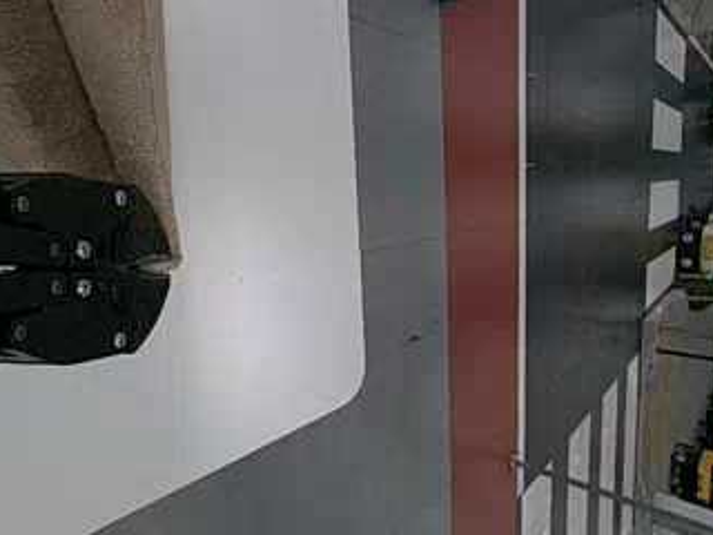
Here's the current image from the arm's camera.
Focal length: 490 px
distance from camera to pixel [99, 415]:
33 centimetres
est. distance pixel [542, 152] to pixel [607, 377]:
271 centimetres
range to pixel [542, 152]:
312 centimetres
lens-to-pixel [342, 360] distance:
52 centimetres
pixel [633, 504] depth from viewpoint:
264 centimetres
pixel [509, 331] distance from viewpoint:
290 centimetres
